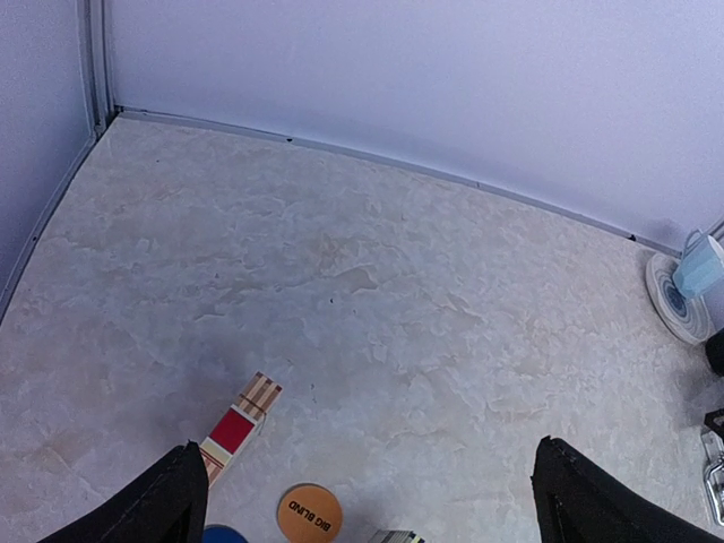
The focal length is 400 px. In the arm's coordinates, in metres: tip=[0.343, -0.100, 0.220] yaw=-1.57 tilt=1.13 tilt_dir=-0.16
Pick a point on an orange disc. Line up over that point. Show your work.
Orange disc: pixel (310, 511)
Where the gripper would land: (278, 508)
Error right in the image ~ 0.024 m
Error up in the image ~ -0.002 m
Image right, in the arm's axes = (cos(yaw), sin(yaw)) = (cos(-1.57), sin(-1.57)) = (0.001, -1.000)
Image up, in the arm's axes = (-sin(yaw), cos(yaw)) = (1.000, 0.001)
Move = error right * image right + error up * image up = 0.024 * (0.001, -1.000) + (-0.002) * (1.000, 0.001) = (-0.002, -0.024) m
Goal = tip + move = (0.343, -0.100) + (-0.002, -0.024) = (0.341, -0.124) m
Distance to move = sqrt((-0.002)**2 + (-0.024)**2) = 0.024 m
Lined up already (within 0.02 m)? 0.024 >= 0.02, so no
